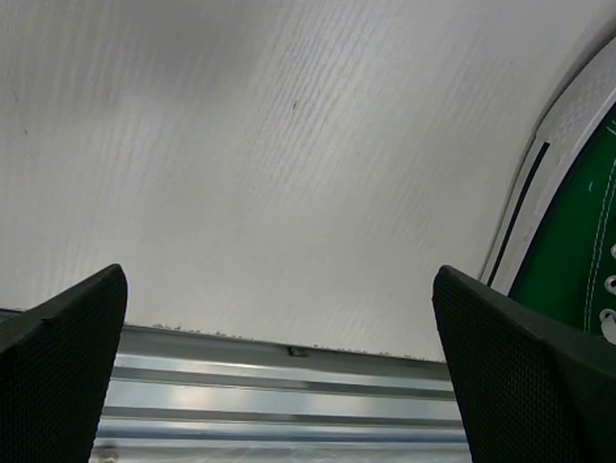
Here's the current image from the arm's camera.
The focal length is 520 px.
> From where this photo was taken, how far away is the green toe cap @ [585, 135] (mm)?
I'd estimate 238 mm.
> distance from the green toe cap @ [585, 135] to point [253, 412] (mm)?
Roughly 235 mm.
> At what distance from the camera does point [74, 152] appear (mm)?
Roughly 195 mm.
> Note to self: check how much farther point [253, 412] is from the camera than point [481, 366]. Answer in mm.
Something like 197 mm.
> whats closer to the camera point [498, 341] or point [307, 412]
Going with point [498, 341].
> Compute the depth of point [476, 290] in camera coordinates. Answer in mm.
It's roughly 123 mm from the lens.
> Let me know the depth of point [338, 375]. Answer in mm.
It's about 319 mm away.
